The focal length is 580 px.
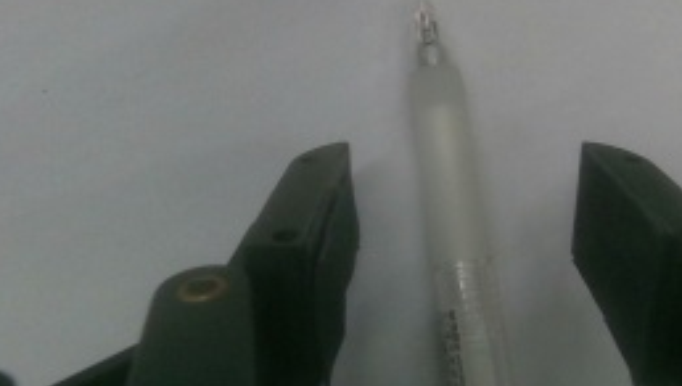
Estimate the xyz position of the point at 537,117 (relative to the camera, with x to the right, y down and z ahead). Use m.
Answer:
(0.043, -0.016, 0.121)

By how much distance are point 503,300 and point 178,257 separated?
0.215 feet

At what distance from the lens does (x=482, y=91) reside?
12.2 centimetres

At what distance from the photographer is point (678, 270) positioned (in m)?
0.067

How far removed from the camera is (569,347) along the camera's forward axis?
0.375ft

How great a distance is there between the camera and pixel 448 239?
0.380 ft

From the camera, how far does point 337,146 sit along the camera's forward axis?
0.318 ft

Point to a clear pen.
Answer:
(450,207)

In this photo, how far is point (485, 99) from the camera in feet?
0.400

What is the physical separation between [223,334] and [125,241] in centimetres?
6.5

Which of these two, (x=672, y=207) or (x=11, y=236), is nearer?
(x=672, y=207)

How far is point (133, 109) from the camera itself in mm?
123

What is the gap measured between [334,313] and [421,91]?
0.059 meters

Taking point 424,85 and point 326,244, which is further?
point 424,85

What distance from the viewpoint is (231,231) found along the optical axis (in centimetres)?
11.9

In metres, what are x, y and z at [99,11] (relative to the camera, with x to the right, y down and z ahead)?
(-0.051, -0.039, 0.126)
